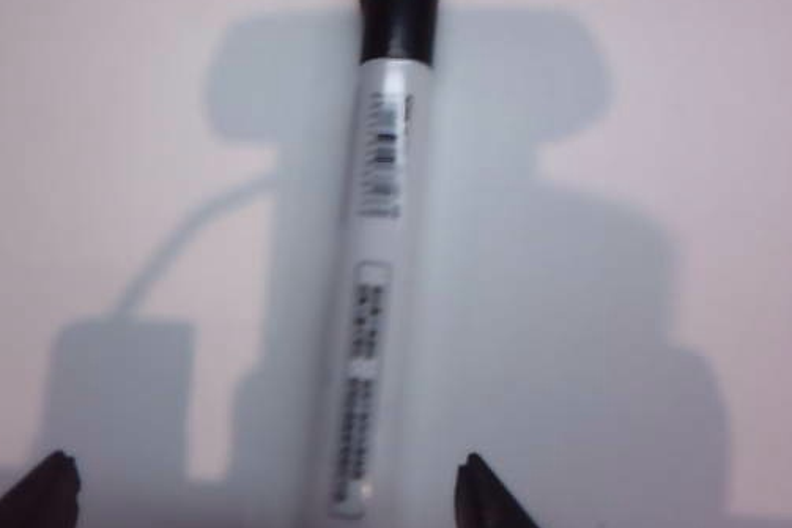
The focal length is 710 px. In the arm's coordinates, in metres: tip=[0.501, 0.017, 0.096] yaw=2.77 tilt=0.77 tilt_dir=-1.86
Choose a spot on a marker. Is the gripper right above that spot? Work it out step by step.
Marker: at (383, 223)
Spot straight below the gripper: (307, 447)
Offset right in the image ≈ 0.014 m
Offset up in the image ≈ 0.041 m
Image right, in the arm's axes = (cos(yaw), sin(yaw)) = (cos(2.77), sin(2.77)) = (-0.932, 0.363)
Image up, in the arm's axes = (-sin(yaw), cos(yaw)) = (-0.363, -0.932)
Move = offset right * image right + offset up * image up = 0.014 * (-0.932, 0.363) + 0.041 * (-0.363, -0.932) = (-0.028, -0.033) m
Target = tip + move = (0.501, 0.017) + (-0.028, -0.033) = (0.473, -0.016) m
Length of the move = sqrt((-0.028)^2 + (-0.033)^2) = 0.043 m
Lined up (within 0.02 m)? 0.043 >= 0.02, so no
